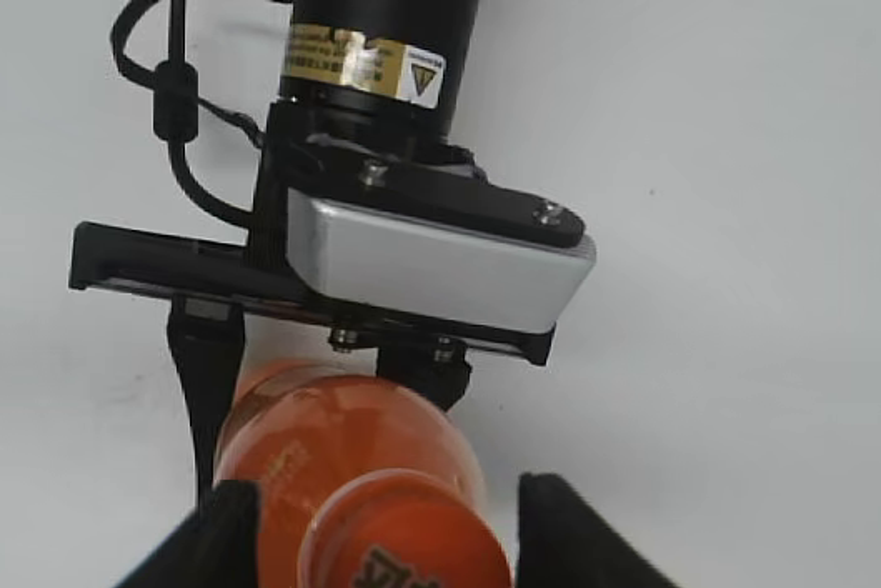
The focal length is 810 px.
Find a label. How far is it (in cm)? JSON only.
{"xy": [385, 67], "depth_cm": 28.6}
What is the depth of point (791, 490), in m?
0.470
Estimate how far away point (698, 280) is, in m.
0.450
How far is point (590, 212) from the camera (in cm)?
43.5
